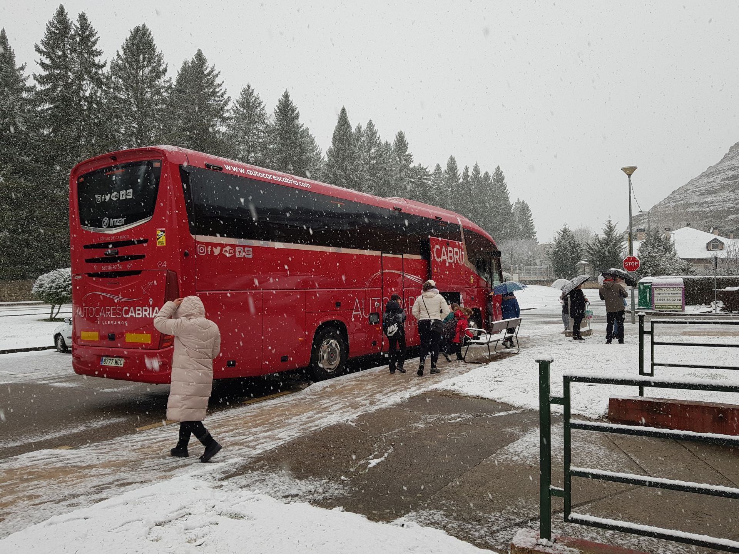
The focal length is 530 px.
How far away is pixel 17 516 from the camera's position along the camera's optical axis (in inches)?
161

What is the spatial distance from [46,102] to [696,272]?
244 feet

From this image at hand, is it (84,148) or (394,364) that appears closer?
(394,364)

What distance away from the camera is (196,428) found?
5324 millimetres

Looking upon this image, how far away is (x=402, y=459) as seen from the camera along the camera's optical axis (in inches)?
205

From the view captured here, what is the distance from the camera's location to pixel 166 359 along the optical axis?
727cm

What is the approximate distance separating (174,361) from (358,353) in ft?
19.3

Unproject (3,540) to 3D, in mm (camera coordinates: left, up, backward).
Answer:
(2457, -1770, -3586)

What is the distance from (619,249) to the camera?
61.4 metres

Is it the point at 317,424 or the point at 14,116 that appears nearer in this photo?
the point at 317,424

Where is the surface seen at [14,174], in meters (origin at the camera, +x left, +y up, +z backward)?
(27.97, 8.12, -42.16)

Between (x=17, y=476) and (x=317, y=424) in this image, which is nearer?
(x=17, y=476)

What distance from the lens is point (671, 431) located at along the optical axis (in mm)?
3016

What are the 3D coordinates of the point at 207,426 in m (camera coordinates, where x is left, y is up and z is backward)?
(2.07, -1.92, -6.85)

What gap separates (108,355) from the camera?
7781 millimetres

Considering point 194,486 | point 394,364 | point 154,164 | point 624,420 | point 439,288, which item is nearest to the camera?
point 194,486

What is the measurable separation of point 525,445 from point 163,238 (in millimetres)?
5323

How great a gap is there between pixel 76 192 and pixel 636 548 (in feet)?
29.0

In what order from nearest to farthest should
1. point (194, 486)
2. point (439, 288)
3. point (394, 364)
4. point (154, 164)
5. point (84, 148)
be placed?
point (194, 486)
point (154, 164)
point (394, 364)
point (439, 288)
point (84, 148)

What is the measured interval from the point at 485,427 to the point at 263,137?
5739 centimetres

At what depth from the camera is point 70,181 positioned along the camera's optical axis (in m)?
9.02

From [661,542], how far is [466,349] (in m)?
9.32

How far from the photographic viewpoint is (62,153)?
133 ft
